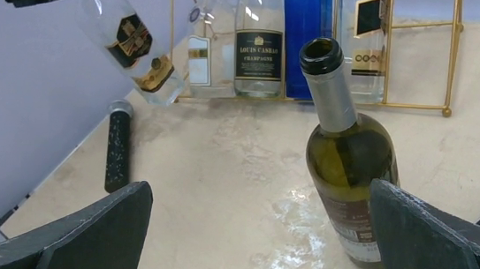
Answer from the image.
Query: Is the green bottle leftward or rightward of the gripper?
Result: right
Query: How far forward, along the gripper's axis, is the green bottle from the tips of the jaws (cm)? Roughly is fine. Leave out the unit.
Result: 11
